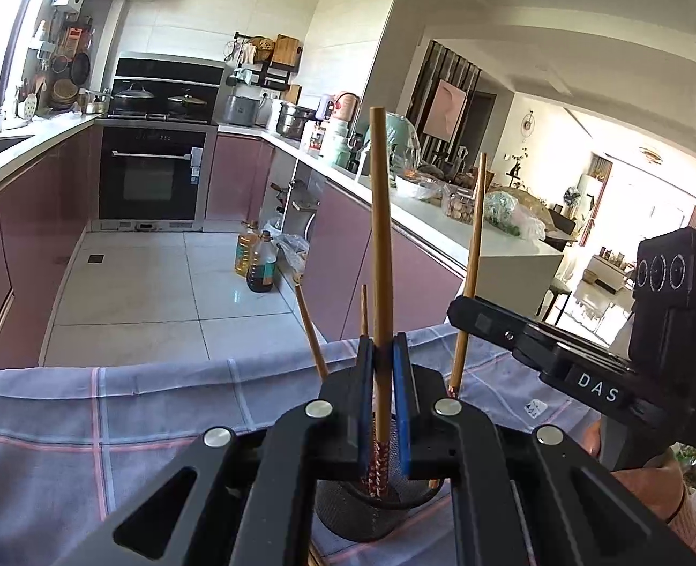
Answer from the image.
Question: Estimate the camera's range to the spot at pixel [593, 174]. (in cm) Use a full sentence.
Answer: Relative to the camera, the spot at pixel [593, 174] sits at a depth of 454.0 centimeters.

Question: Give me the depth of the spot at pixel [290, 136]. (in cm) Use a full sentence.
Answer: From the lens, the spot at pixel [290, 136] is about 194.6 centimeters away.

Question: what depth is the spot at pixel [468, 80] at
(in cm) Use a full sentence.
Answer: Measured from the camera, the spot at pixel [468, 80] is 335.7 centimeters away.

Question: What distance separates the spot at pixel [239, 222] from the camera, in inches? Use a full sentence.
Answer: In this image, the depth of the spot at pixel [239, 222] is roughly 93.8 inches.

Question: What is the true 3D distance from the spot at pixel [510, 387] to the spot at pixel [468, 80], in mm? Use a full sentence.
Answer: The distance separating the spot at pixel [510, 387] and the spot at pixel [468, 80] is roughly 4142 millimeters.

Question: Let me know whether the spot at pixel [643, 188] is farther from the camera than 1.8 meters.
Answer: yes

